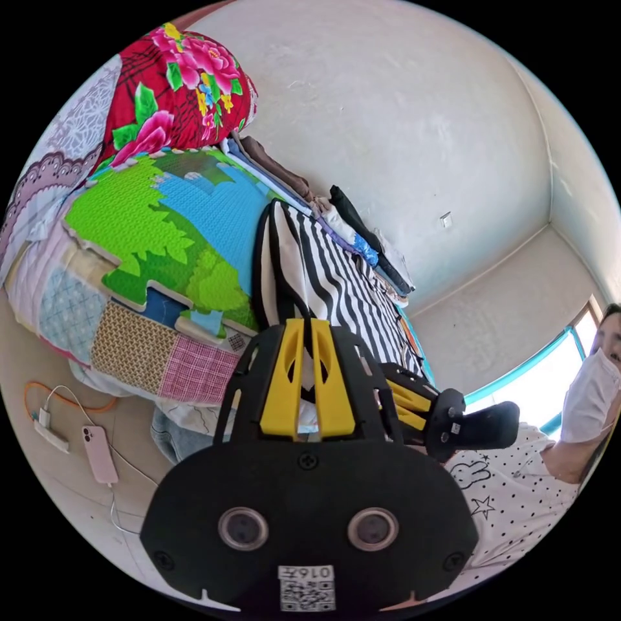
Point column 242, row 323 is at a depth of 23 cm.
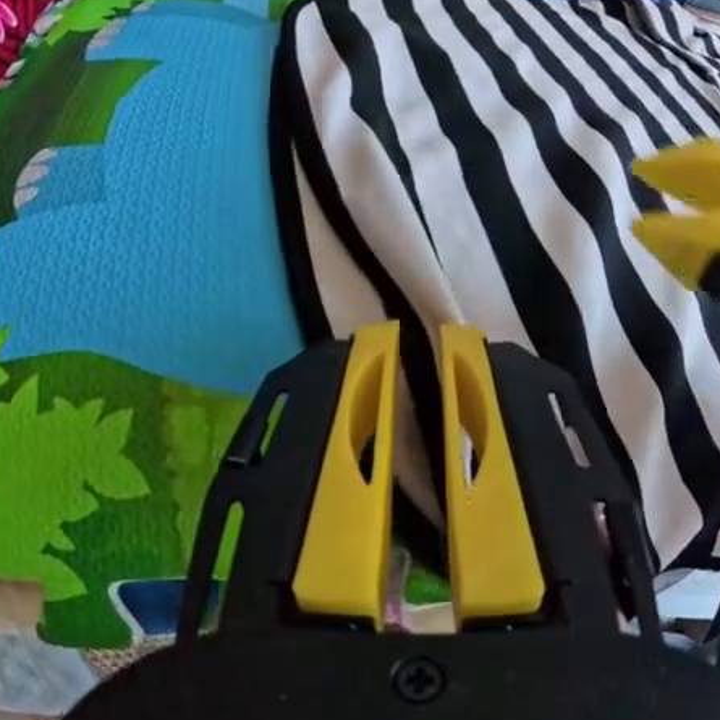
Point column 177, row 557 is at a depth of 21 cm.
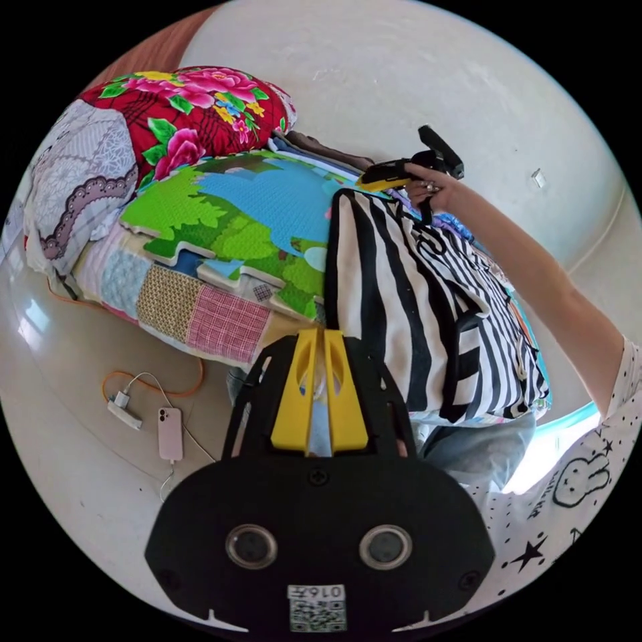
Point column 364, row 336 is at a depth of 23 cm.
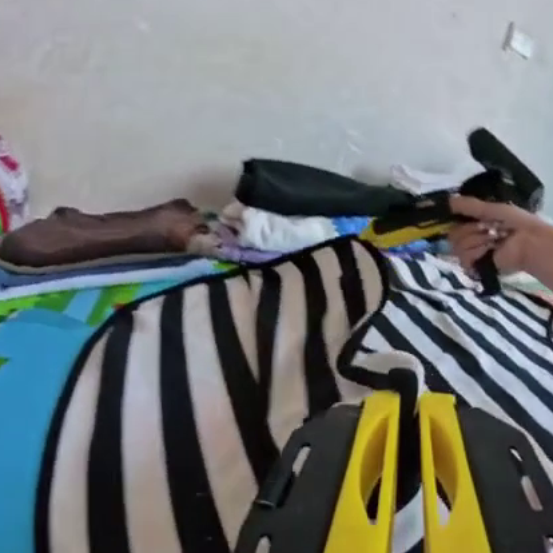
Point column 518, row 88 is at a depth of 125 cm.
